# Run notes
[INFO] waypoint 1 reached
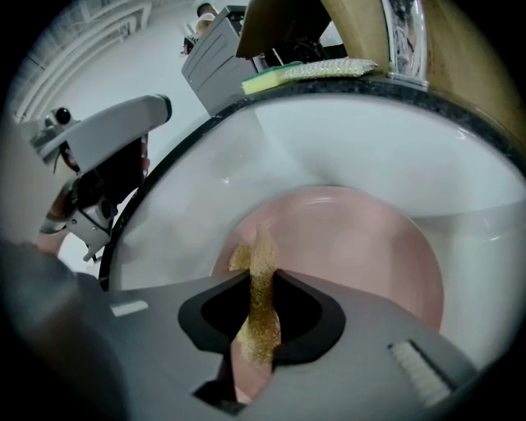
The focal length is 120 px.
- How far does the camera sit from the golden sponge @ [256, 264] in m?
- From the lens, the golden sponge @ [256, 264] is about 0.098 m away.
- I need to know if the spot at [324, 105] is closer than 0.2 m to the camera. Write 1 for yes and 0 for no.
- 1
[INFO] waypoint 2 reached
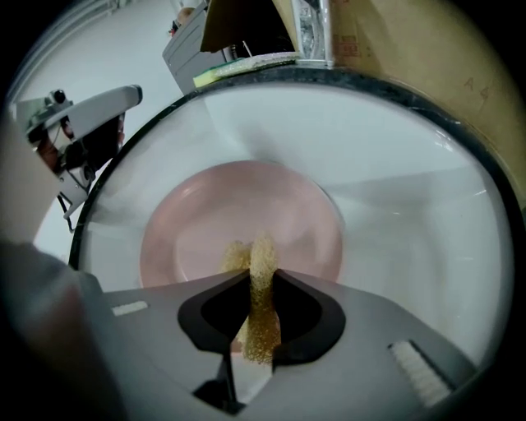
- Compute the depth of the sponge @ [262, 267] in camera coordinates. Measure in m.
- In this image, the depth of the sponge @ [262, 267] is roughly 0.095 m.
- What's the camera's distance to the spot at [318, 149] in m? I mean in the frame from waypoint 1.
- The estimated depth of the spot at [318, 149] from the camera is 0.158 m.
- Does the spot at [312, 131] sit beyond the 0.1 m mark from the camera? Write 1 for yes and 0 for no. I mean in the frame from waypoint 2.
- 1
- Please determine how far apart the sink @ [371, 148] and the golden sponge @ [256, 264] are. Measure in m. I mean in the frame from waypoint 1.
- Measured in 3D, the distance from the sink @ [371, 148] to the golden sponge @ [256, 264] is 0.170 m.
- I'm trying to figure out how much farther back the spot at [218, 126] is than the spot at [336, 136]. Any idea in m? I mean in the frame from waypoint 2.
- The camera's distance to the spot at [218, 126] is greater than its distance to the spot at [336, 136] by 0.112 m.
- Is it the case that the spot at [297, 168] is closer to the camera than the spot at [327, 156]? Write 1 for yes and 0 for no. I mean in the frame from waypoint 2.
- 0
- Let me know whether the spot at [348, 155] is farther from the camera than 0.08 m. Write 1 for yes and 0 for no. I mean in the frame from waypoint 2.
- 1
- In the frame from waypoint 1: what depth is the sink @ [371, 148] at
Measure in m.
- The range from the camera to the sink @ [371, 148] is 0.106 m.
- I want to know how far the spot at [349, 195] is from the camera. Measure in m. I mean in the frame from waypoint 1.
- The depth of the spot at [349, 195] is 0.154 m.
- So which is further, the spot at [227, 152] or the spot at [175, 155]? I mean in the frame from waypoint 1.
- From the camera's viewpoint, the farther of the spot at [227, 152] and the spot at [175, 155] is the spot at [227, 152].
